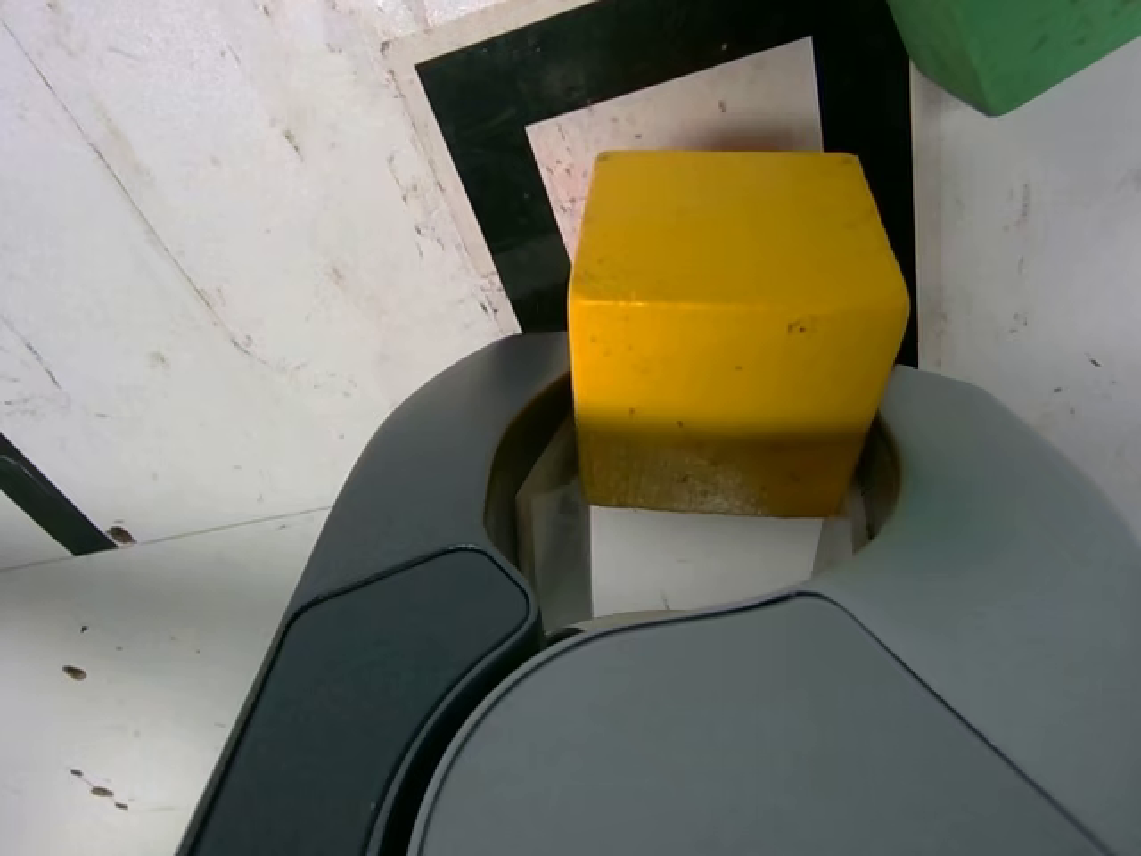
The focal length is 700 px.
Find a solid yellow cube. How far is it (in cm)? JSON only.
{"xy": [696, 382], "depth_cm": 8.8}
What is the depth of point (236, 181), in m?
0.162
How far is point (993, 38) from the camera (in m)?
0.103
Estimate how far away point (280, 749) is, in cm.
6.1
